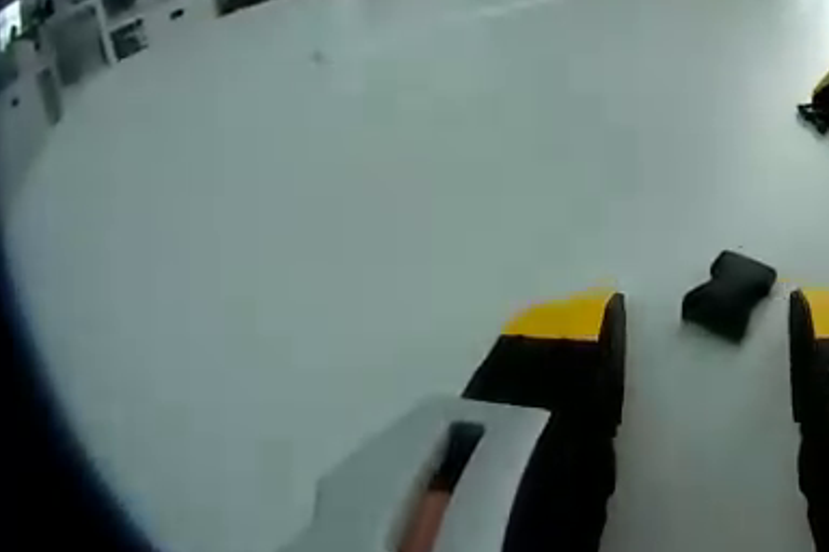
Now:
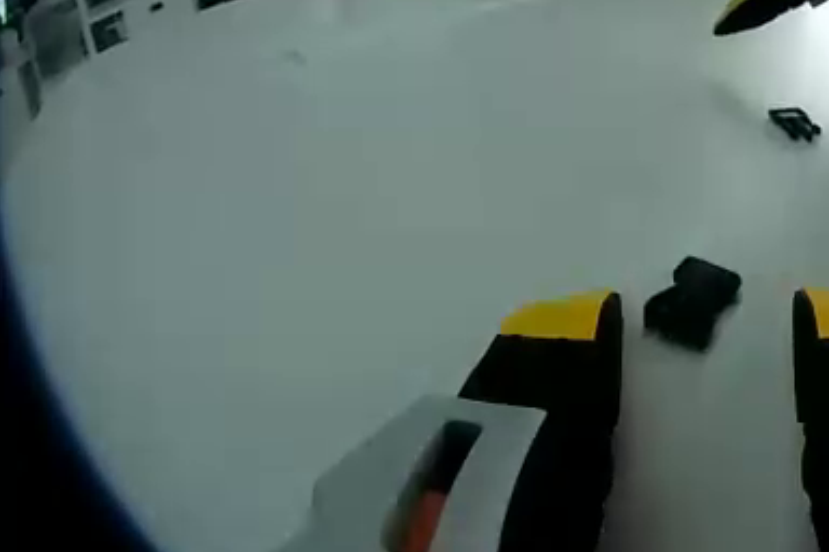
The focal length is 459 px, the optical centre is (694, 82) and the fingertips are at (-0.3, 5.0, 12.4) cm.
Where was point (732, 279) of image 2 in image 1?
[768, 273]
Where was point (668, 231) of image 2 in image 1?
[696, 228]
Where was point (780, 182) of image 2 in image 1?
[809, 177]
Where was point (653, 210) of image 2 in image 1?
[678, 208]
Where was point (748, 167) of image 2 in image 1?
[776, 163]
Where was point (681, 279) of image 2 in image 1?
[717, 273]
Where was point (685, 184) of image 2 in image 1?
[717, 181]
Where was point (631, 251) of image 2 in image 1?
[661, 248]
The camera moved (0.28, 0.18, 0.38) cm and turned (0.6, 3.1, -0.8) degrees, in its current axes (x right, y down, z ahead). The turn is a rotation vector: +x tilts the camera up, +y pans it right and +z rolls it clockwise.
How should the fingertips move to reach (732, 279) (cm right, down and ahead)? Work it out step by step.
In image 1: (768, 273)
Lens distortion: small
With the camera's turn undone = (768, 273) rotated by (-0.6, -3.1, 0.8) degrees = (740, 278)
Parallax in x = 740 − 732 = 8 px, too small to triangulate
Depth ≈ 13.3 cm
Right of the camera ≈ 1.2 cm
Down from the camera ≈ 6.1 cm
Offset = (right, down, depth) − fingertips = (1.2, 6.1, 13.3) − (-0.3, 5.0, 12.4) = (1.5, 1.1, 0.9) cm
Between the fingers? maybe
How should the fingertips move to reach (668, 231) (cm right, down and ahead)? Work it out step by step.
In image 1: (696, 228)
Lens distortion: small
With the camera's turn undone = (696, 228) rotated by (-0.6, -3.1, 0.8) degrees = (669, 233)
Parallax in y = 233 − 231 = 2 px, too small to triangulate
Depth ≈ 16.1 cm
Right of the camera ≈ -0.9 cm
Down from the camera ≈ 5.4 cm
Offset = (right, down, depth) − fingertips = (-0.9, 5.4, 16.1) − (-0.3, 5.0, 12.4) = (-0.6, 0.4, 3.7) cm
Between the fingers? no
